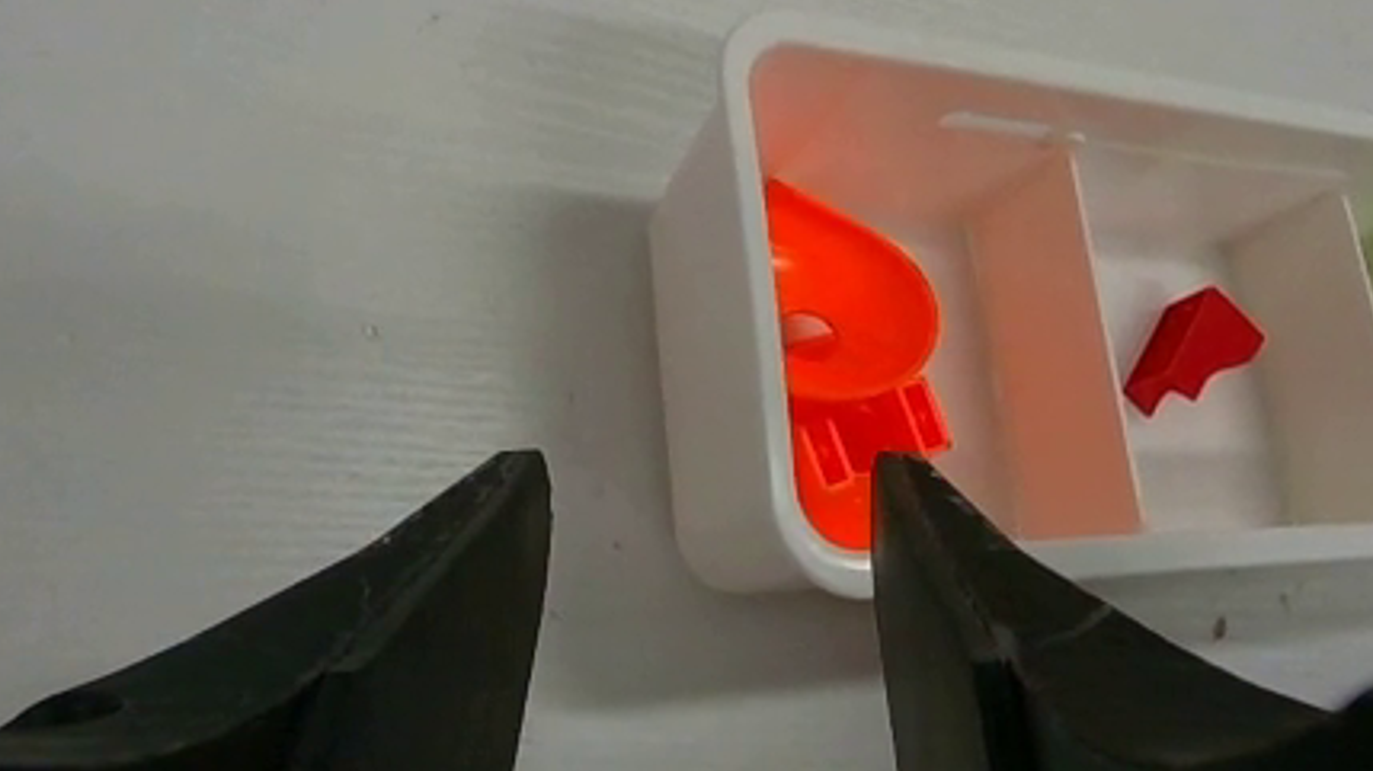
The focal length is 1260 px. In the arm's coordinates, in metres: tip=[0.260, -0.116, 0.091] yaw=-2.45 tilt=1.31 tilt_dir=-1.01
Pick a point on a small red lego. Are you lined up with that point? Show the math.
Small red lego: at (1204, 337)
Going straight down, the gripper lands at: (526, 604)
Offset right in the picture ≈ 0.152 m
Offset up in the picture ≈ 0.070 m
Picture right, in the arm's axes = (cos(yaw), sin(yaw)) = (cos(-2.45), sin(-2.45)) = (-0.770, -0.638)
Picture up, in the arm's axes = (-sin(yaw), cos(yaw)) = (0.638, -0.770)
Move = offset right × picture right + offset up × picture up = 0.152 × (-0.770, -0.638) + 0.070 × (0.638, -0.770) = (-0.072, -0.151) m
Target = tip + move = (0.260, -0.116) + (-0.072, -0.151) = (0.188, -0.267) m
Distance to move = √((-0.072)² + (-0.151)²) = 0.167 m
Lined up (within 0.02 m)? 0.167 ≥ 0.02, so no
